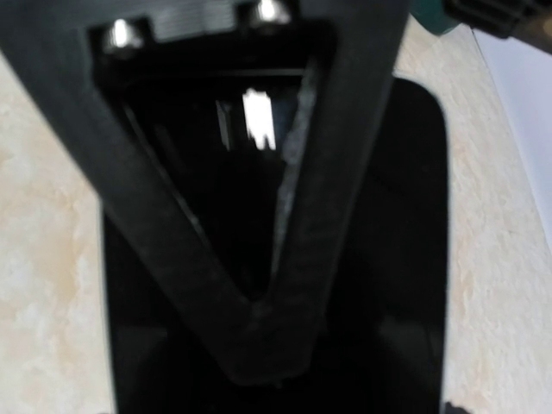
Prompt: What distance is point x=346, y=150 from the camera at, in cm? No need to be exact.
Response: Around 7 cm

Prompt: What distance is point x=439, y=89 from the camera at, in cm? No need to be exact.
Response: Around 46 cm

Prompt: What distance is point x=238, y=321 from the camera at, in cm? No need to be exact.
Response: Around 7 cm

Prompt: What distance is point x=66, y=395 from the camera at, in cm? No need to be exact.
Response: Around 18 cm

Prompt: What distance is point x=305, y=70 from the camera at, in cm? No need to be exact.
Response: Around 7 cm

